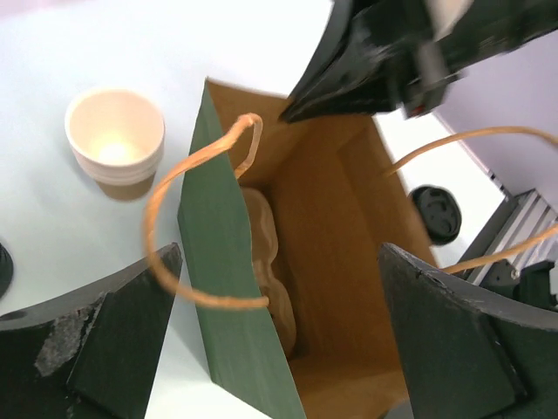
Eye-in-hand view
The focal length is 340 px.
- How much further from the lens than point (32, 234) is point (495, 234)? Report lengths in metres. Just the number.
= 0.255
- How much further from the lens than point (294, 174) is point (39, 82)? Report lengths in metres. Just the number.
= 0.087
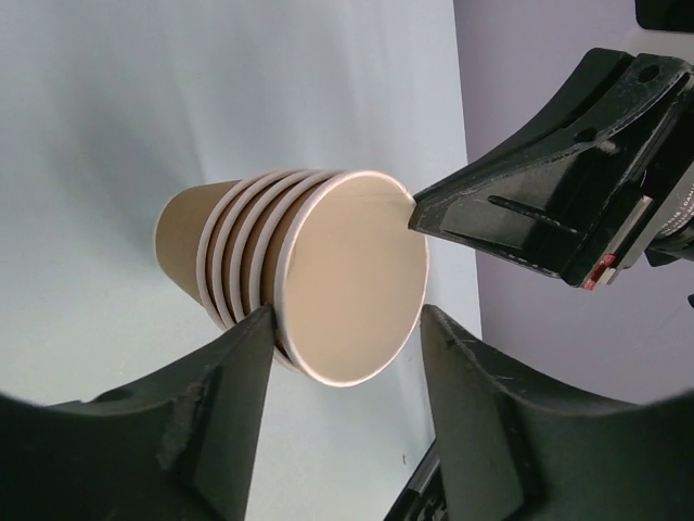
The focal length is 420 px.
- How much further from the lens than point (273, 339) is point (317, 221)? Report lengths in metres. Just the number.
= 0.052
